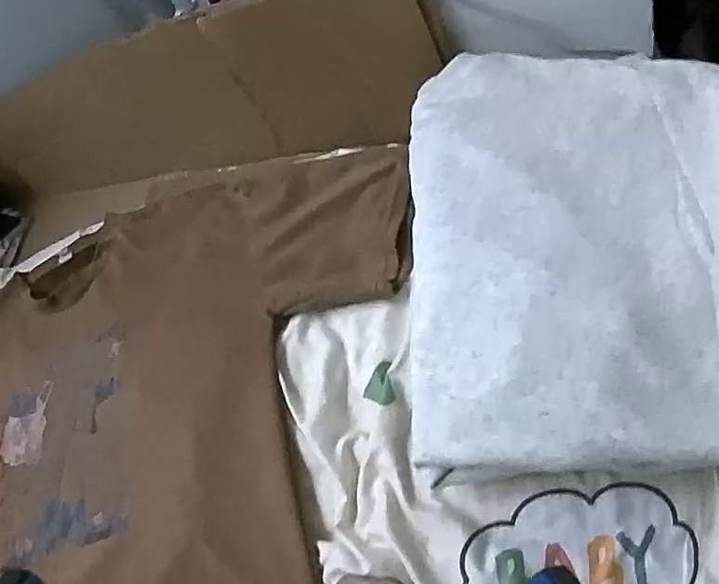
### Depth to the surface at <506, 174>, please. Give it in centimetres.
It's 41.9 cm away.

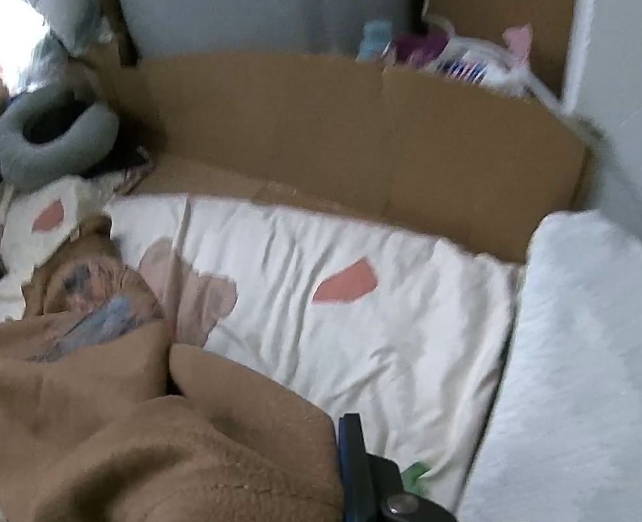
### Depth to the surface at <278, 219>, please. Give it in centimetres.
It's 55.9 cm away.

